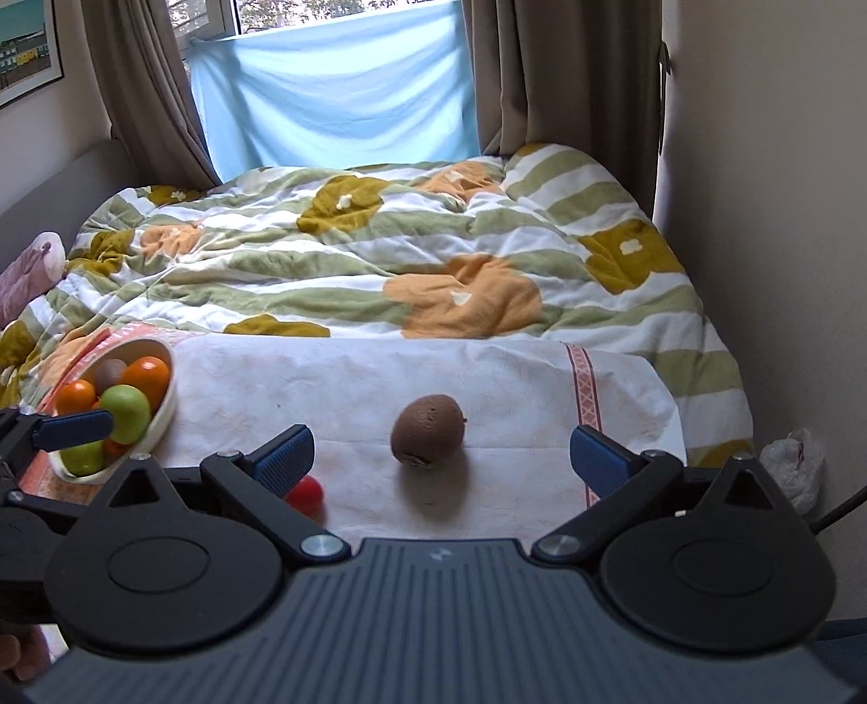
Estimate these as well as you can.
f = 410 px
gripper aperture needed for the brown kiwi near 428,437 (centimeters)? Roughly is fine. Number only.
6
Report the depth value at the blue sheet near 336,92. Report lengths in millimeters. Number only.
1294
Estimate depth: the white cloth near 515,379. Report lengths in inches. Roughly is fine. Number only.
13
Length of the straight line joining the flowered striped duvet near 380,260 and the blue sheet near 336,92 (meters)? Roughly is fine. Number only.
0.92
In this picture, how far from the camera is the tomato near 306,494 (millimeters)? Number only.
255
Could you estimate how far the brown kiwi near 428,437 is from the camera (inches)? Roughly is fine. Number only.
10
